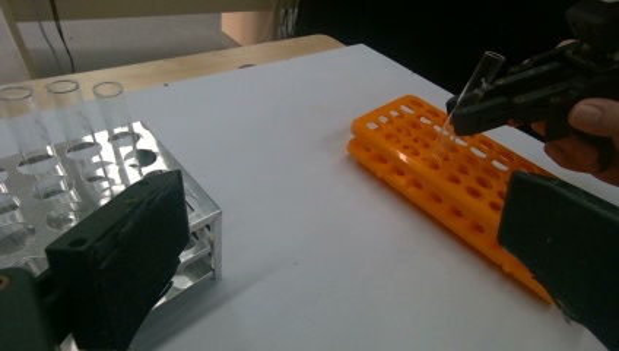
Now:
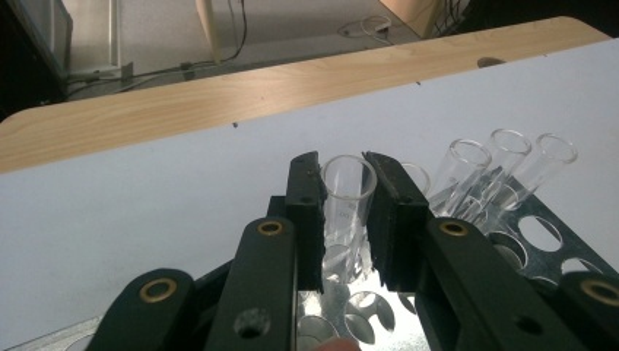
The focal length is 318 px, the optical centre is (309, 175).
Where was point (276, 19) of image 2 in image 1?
[118, 55]
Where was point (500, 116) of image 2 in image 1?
[232, 103]
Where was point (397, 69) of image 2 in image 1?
[161, 77]
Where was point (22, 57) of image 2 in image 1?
out of view
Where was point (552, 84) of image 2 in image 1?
[285, 78]
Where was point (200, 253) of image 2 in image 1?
out of view
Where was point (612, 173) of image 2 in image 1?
[308, 133]
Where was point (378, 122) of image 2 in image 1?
hidden
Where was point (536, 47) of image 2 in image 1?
[291, 55]
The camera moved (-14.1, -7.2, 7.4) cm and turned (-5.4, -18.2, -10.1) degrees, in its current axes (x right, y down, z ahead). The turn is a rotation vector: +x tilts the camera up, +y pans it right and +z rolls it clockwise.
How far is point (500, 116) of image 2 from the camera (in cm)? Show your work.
Match in image 1: (232, 103)
Lens distortion: small
With the camera's turn undone = (232, 103) rotated by (5.4, 18.2, 10.1) degrees = (350, 69)
Parallax in x = 350 − 500 = -150 px
Pixels from centre = 350 − 309 = 41 px
Depth = (focal length × move right − pixels from centre × move ahead) / parallax = (318 × (-14.1) − 41 × 7.4) / (-150) = (-4483.8 − 303.4) / (-150) = -4787.2 / (-150) = 31.9 cm
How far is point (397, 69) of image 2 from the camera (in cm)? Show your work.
Match in image 1: (161, 77)
Lens distortion: small
With the camera's turn undone = (161, 77) rotated by (5.4, 18.2, 10.1) degrees = (288, 38)
Parallax in x = 288 − 397 = -109 px
Pixels from centre = 288 − 309 = -21 px
Depth = (focal length × move right − pixels from centre × move ahead) / parallax = (318 × (-14.1) − (-21) × 7.4) / (-109) = (-4483.8 − (-155.4)) / (-109) = -4328.4 / (-109) = 39.7 cm
